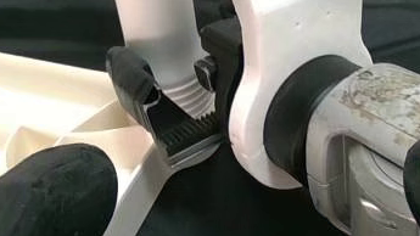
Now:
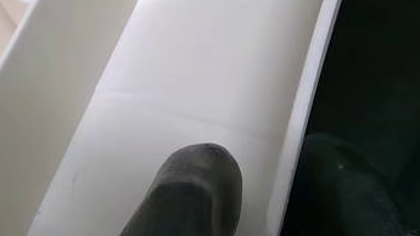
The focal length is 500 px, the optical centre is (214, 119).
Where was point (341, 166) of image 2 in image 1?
on the gripper
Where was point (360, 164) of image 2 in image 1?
on the gripper
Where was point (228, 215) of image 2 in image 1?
on the gripper
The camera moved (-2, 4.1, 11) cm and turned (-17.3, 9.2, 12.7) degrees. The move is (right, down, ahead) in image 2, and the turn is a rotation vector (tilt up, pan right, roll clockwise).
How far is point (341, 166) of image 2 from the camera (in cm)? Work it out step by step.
In image 1: it moves with the camera, so can't triangulate
Estimated depth ~ 7.7 cm
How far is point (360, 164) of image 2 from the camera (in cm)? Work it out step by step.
In image 1: it moves with the camera, so can't triangulate
Estimated depth ~ 7.7 cm
